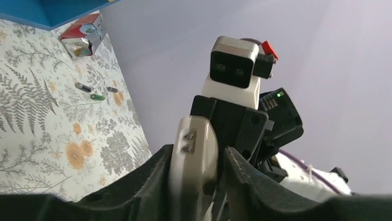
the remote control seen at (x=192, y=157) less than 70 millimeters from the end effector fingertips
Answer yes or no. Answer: Yes.
